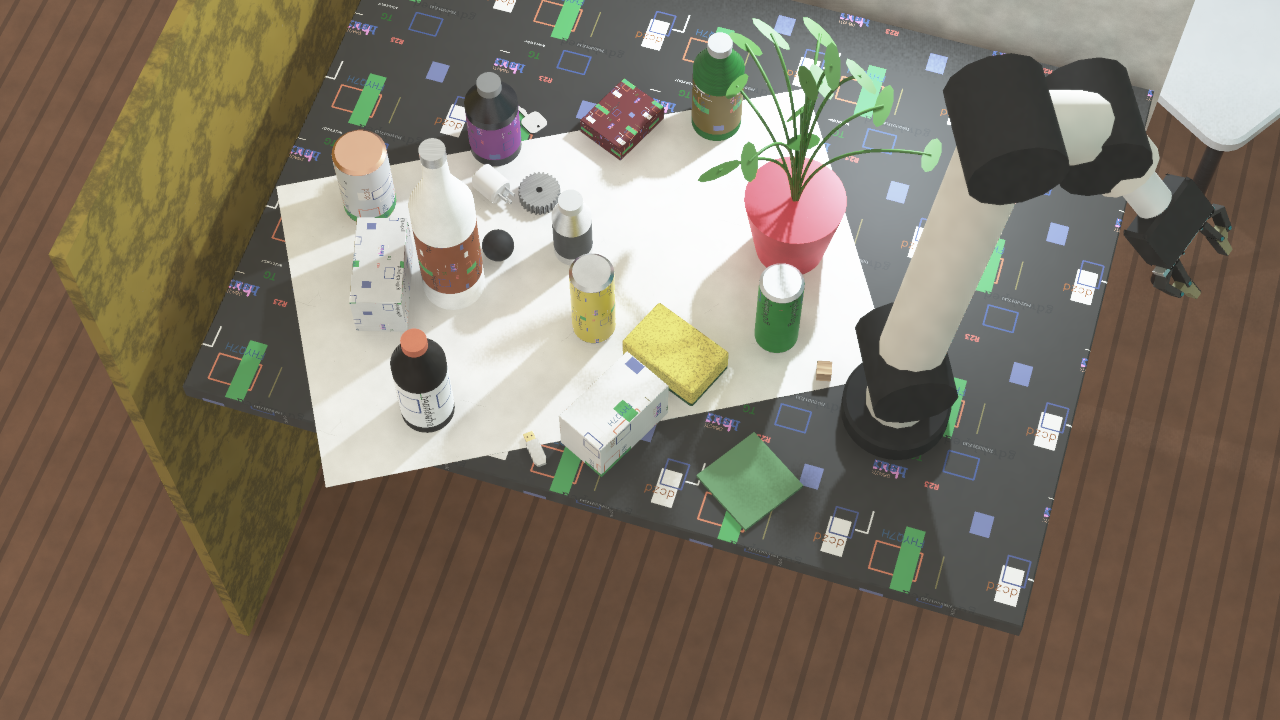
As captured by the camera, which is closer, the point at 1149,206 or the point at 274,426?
the point at 1149,206

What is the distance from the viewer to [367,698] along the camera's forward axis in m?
3.34

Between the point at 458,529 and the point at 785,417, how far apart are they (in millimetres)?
1058

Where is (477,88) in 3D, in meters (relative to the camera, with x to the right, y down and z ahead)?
(-0.198, -0.331, 2.599)

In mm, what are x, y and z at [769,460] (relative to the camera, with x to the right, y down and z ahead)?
(152, 118, 2511)

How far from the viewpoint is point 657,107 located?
271.2cm

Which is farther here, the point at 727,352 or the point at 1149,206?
the point at 727,352

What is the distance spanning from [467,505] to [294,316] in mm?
937

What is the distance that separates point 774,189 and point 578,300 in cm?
27.6

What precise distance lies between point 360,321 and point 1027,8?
93.5 centimetres

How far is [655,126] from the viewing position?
2731 millimetres

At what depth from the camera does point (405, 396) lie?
2.46 m

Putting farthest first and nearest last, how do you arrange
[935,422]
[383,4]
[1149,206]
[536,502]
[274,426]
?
[536,502], [274,426], [383,4], [935,422], [1149,206]

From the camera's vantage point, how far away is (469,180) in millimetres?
2696

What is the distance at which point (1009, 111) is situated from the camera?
1.97 metres

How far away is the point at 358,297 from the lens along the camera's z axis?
2536 mm

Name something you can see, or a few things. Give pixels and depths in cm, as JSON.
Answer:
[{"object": "block", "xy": [823, 370], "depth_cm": 255.0}, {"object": "plug", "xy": [535, 449], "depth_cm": 251.5}]

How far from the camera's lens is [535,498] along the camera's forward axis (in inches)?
137.50
